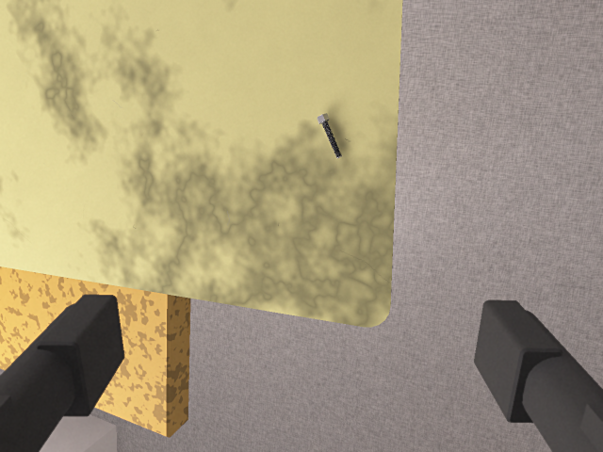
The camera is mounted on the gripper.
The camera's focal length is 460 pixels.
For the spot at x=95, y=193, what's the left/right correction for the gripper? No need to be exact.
6 in left

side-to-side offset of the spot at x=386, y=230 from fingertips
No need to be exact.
2 in right

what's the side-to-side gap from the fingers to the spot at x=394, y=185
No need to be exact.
2 in right

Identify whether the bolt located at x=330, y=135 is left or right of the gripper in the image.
Right

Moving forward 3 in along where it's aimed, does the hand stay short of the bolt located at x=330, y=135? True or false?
True

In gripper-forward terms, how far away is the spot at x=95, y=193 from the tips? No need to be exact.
~10 in

